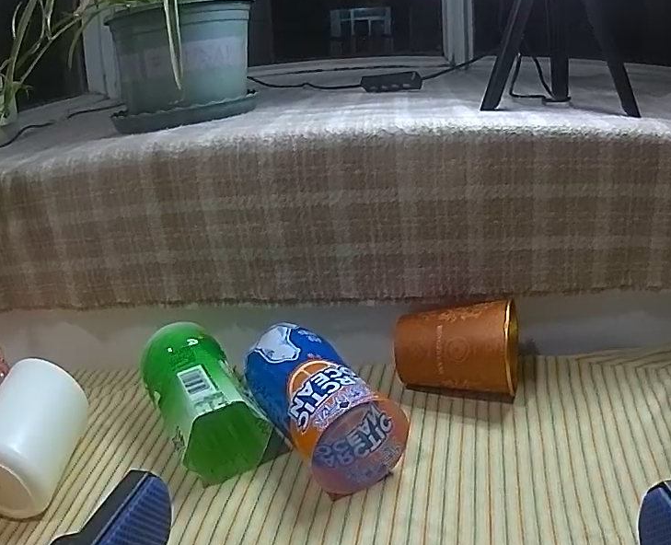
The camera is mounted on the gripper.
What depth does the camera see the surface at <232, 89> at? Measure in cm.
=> 52.3 cm
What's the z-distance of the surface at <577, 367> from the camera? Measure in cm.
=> 41.6 cm
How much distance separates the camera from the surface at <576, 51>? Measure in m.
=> 1.044 m
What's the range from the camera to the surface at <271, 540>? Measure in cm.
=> 30.1 cm
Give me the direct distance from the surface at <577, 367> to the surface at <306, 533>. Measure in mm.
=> 250 mm
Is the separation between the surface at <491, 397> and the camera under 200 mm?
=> No
